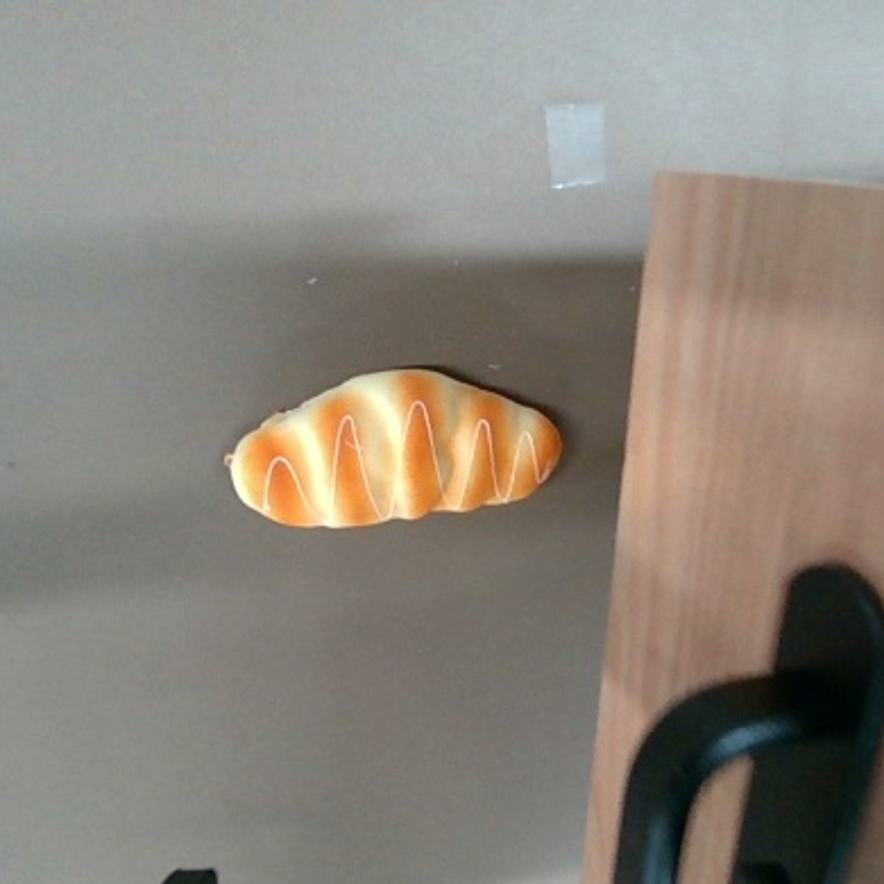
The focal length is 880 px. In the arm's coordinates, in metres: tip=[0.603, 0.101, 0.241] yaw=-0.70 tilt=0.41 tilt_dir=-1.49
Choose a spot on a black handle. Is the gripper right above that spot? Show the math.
Black handle: at (649, 873)
Spot straight below the gripper: (347, 468)
Offset right in the picture ≈ 0.025 m
Offset up in the picture ≈ 0.004 m
Picture right, in the arm's axes = (cos(yaw), sin(yaw)) = (cos(-0.70), sin(-0.70)) = (0.765, -0.644)
Picture up, in the arm's axes = (-sin(yaw), cos(yaw)) = (0.644, 0.765)
Move = offset right × picture right + offset up × picture up = 0.025 × (0.765, -0.644) + 0.004 × (0.644, 0.765) = (0.022, -0.013) m
Target = tip + move = (0.603, 0.101) + (0.022, -0.013) = (0.625, 0.088) m
Distance to move = √(0.022² + (-0.013)²) = 0.026 m
Lined up (within 0.02 m)? 0.026 ≥ 0.02, so no
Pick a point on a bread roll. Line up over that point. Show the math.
Bread roll: at (400, 449)
Spot straight below the gripper: (347, 468)
Offset right in the picture ≈ 0.021 m
Offset up in the picture ≈ 0.006 m
Picture right, in the arm's axes = (cos(yaw), sin(yaw)) = (cos(-0.70), sin(-0.70)) = (0.765, -0.644)
Picture up, in the arm's axes = (-sin(yaw), cos(yaw)) = (0.644, 0.765)
Move = offset right × picture right + offset up × picture up = 0.021 × (0.765, -0.644) + 0.006 × (0.644, 0.765) = (0.020, -0.009) m
Target = tip + move = (0.603, 0.101) + (0.020, -0.009) = (0.623, 0.092) m
Distance to move = √(0.020² + (-0.009)²) = 0.022 m
Lined up already (within 0.02 m)? 0.022 ≥ 0.02, so no
